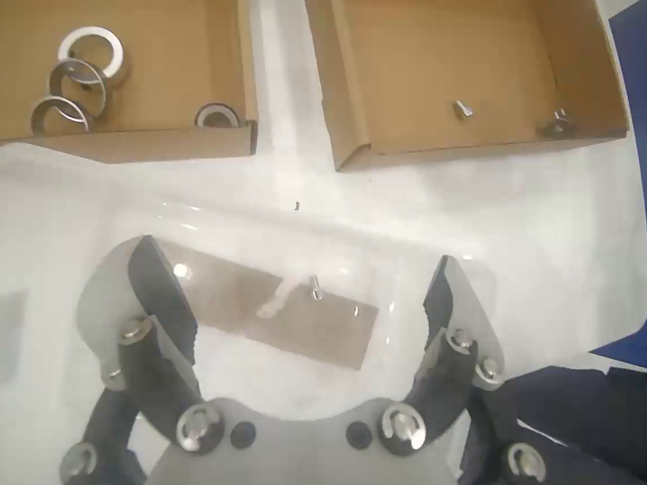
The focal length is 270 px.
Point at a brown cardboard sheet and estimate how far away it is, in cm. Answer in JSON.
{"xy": [232, 297], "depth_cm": 23.4}
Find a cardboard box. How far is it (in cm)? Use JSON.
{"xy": [414, 30], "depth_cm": 28.1}
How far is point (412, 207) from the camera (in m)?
0.274
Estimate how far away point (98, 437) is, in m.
0.065
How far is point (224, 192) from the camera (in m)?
0.236
